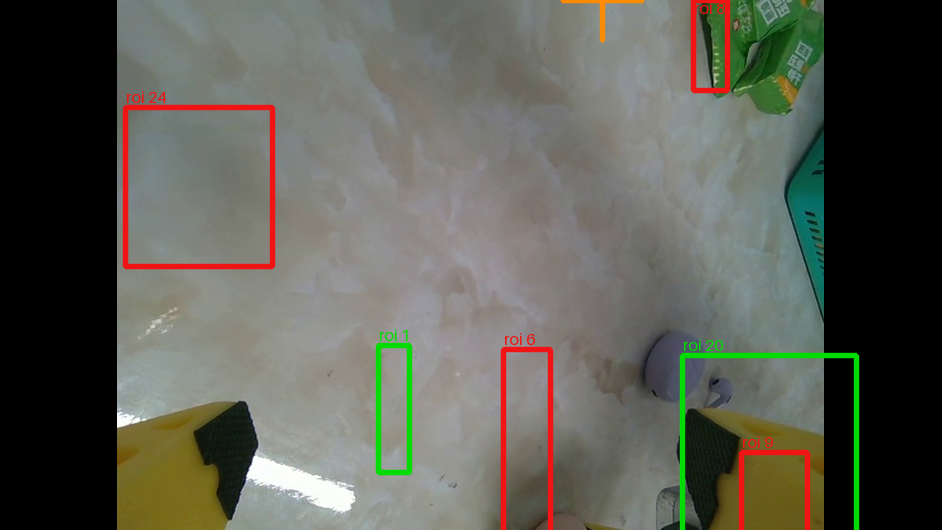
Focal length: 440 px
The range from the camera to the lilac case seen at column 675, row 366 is 283 mm.
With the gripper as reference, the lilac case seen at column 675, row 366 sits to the right.
